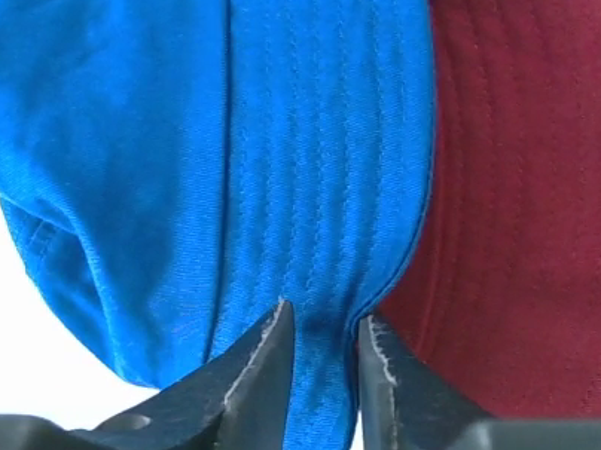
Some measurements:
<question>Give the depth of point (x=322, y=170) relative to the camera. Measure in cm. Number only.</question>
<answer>13.9</answer>
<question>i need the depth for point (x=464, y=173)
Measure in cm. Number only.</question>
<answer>14.6</answer>
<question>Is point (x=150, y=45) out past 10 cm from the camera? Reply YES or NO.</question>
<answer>YES.</answer>
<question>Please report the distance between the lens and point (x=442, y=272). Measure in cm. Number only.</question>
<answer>14.8</answer>
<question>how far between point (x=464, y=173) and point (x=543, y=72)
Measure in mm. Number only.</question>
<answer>31</answer>
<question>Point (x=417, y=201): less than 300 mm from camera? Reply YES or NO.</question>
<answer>YES.</answer>
